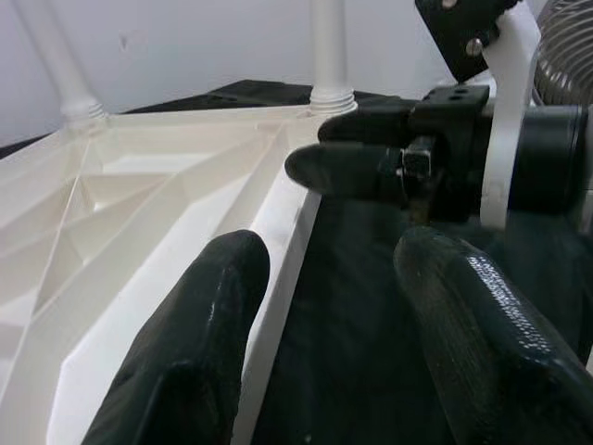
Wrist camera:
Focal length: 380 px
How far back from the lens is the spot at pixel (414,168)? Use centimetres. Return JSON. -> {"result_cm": 14.8}
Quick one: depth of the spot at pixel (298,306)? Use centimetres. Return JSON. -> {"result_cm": 23.6}
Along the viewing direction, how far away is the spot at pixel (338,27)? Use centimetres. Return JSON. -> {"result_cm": 33.1}
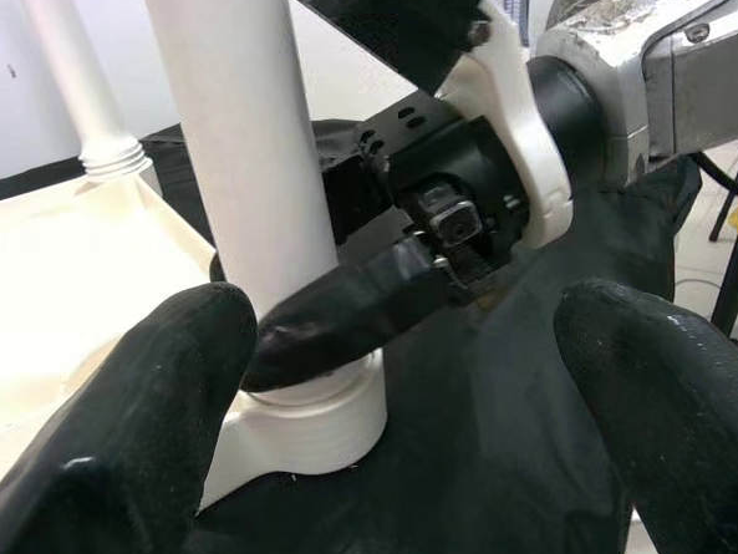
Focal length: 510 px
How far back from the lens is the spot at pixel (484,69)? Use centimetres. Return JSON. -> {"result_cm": 12.0}
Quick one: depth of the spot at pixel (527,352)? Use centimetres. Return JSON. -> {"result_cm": 24.0}
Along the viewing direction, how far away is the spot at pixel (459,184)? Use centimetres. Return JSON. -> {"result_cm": 13.4}
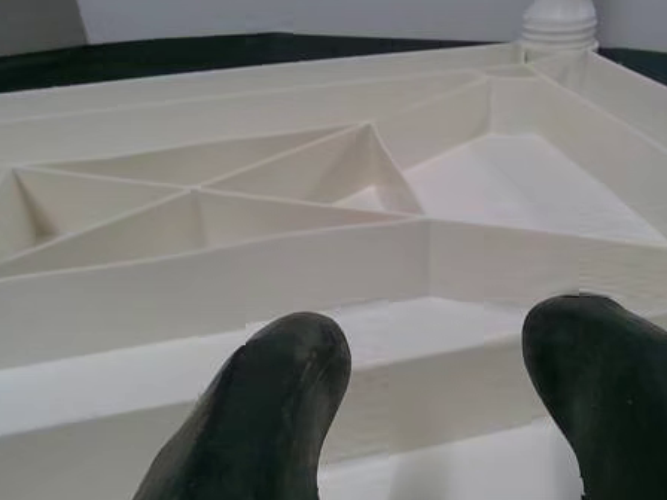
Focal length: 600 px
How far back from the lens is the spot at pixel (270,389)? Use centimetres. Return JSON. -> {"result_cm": 7.1}
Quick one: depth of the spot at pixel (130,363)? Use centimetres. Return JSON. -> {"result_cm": 19.8}
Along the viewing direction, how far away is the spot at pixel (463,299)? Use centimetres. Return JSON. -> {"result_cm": 20.7}
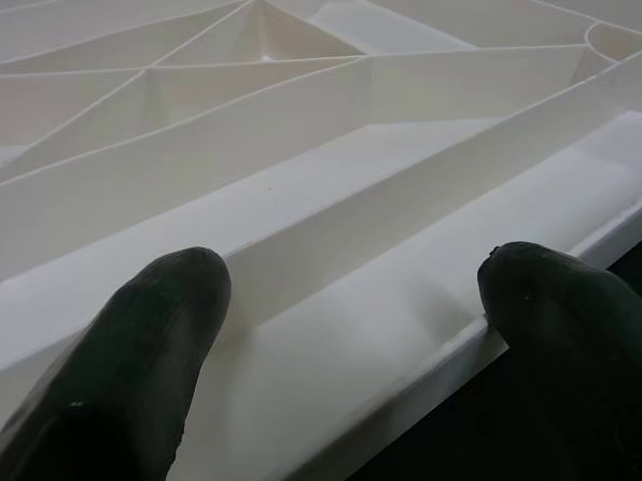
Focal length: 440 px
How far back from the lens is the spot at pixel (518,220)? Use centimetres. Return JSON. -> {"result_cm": 16.2}
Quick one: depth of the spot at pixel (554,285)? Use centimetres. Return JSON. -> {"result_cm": 7.6}
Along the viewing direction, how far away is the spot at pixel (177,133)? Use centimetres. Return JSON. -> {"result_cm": 15.5}
